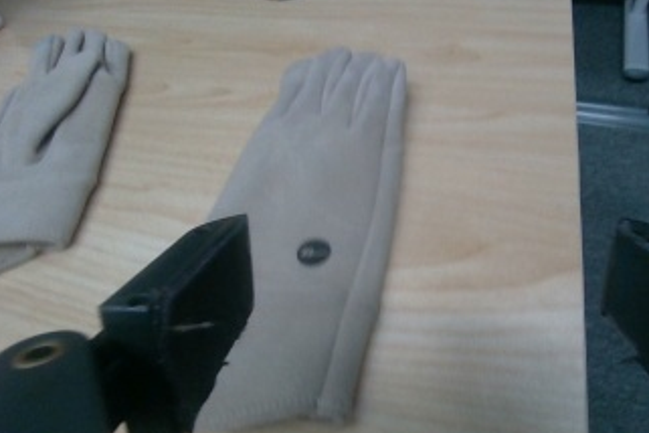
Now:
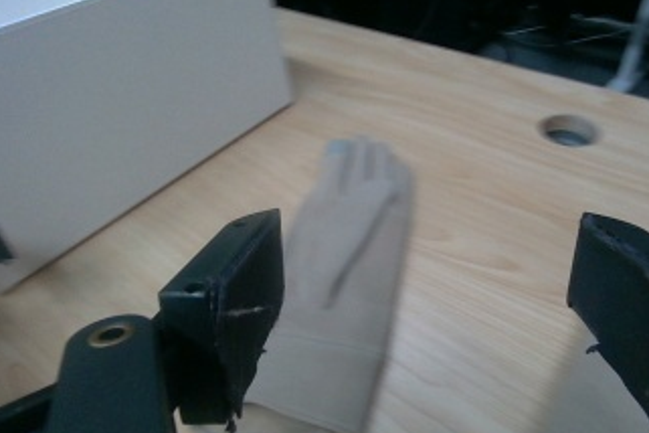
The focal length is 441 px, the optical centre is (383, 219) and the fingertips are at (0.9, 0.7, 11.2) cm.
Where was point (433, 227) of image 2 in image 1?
[154, 84]
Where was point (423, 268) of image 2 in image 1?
[140, 114]
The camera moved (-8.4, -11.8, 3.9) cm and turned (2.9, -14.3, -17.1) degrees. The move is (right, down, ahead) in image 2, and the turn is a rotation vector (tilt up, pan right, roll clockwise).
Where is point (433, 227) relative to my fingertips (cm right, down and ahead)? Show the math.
In image 1: (154, 84)
Lens distortion: small
Corrected for the turn = (154, 84) rotated by (-2.9, 14.3, 17.1) degrees = (321, 77)
Parallax in y = 77 - 227 = -150 px
Pixels from centre = 77 - 219 = -142 px
Depth = (focal length × move down - pixels from centre × move ahead) / parallax = (441 × (-11.8) - (-142) × 3.9) / (-150) = (-5203.8 - (-553.8)) / (-150) = -4650 / (-150) = 31.0 cm
Right of the camera = (x - centre x) × depth / focal length = (433 - 383) × 31.0 / 441 = 3.5 cm
Down from the camera = (y - centre y) × depth / focal length = (227 - 219) × 31.0 / 441 = 0.6 cm
From the fingertips = (right, down, depth) - fingertips = (3.5, 0.6, 31.0) - (0.9, 0.7, 11.2) = (2.6, -0.1, 19.8) cm
Between the fingers? no
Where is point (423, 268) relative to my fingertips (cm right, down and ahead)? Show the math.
In image 1: (140, 114)
Lens distortion: small
Corrected for the turn = (140, 114) rotated by (-2.9, 14.3, 17.1) degrees = (302, 100)
Parallax in y = 100 - 268 = -168 px
Pixels from centre = 100 - 219 = -119 px
Depth = (focal length × move down - pixels from centre × move ahead) / parallax = (441 × (-11.8) - (-119) × 3.9) / (-168) = (-5203.8 - (-464.1)) / (-168) = -4739.7 / (-168) = 28.2 cm
Right of the camera = (x - centre x) × depth / focal length = (423 - 383) × 28.2 / 441 = 2.6 cm
Down from the camera = (y - centre y) × depth / focal length = (268 - 219) × 28.2 / 441 = 3.1 cm
From the fingertips = (right, down, depth) - fingertips = (2.6, 3.1, 28.2) - (0.9, 0.7, 11.2) = (1.7, 2.4, 17.0) cm
Between the fingers? no
